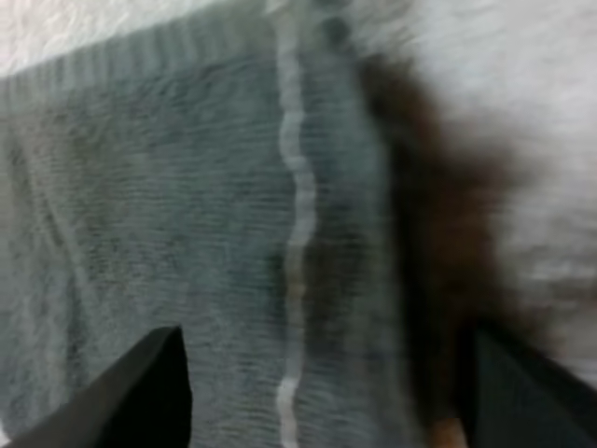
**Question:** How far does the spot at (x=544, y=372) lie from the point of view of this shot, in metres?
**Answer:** 0.084 metres

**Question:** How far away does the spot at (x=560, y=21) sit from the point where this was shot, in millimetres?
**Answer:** 85 millimetres

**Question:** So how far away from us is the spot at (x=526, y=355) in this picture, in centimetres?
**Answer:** 9.0 centimetres

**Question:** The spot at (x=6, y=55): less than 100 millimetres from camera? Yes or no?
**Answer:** No

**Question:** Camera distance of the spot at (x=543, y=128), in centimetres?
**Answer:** 9.0 centimetres

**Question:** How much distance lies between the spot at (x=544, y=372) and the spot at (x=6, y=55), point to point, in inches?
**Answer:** 7.7 inches

